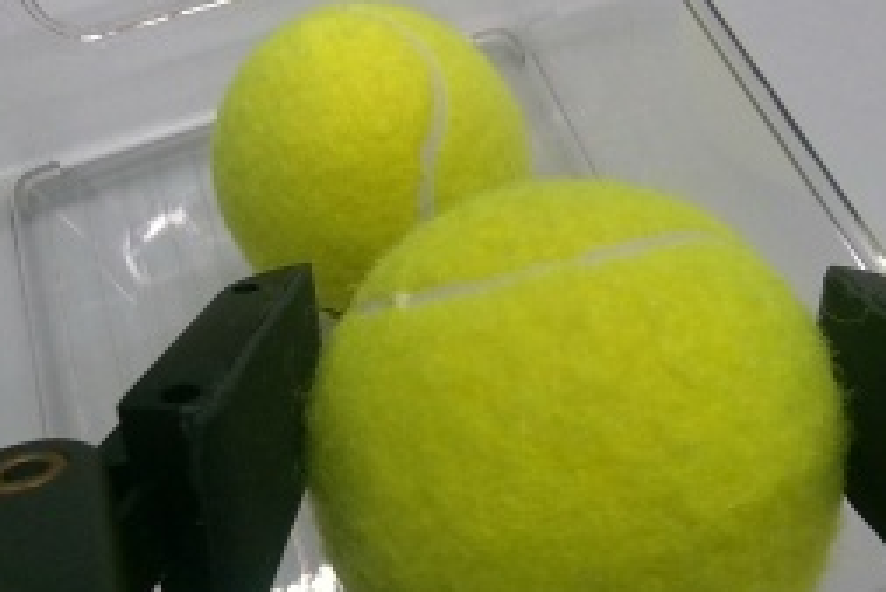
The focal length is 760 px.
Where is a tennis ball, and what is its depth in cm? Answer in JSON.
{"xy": [372, 131], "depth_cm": 13.0}
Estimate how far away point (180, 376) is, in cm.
7.9
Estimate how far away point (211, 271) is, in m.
0.191
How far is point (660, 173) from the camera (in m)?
0.206
